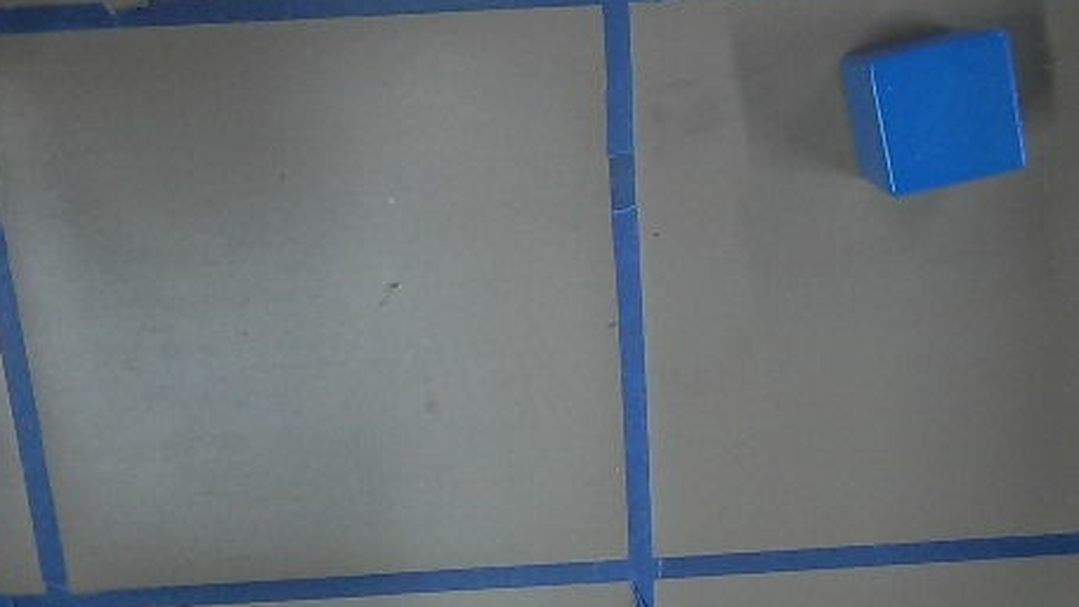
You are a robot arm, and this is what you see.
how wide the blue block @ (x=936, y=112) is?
5.9 cm
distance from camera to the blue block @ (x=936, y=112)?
38.0 cm
